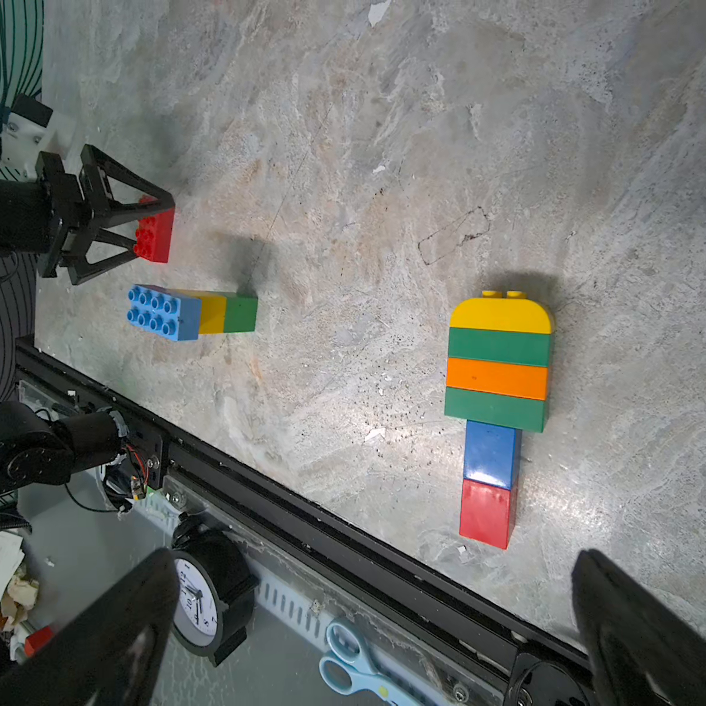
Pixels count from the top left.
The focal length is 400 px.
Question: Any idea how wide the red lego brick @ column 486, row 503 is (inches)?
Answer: About 1.3 in.

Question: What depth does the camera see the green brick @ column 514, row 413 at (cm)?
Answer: Approximately 25.3 cm.

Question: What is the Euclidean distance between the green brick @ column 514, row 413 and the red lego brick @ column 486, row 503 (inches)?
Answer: Straight line: 2.4 in.

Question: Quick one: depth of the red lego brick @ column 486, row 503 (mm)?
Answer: Maybe 265 mm.

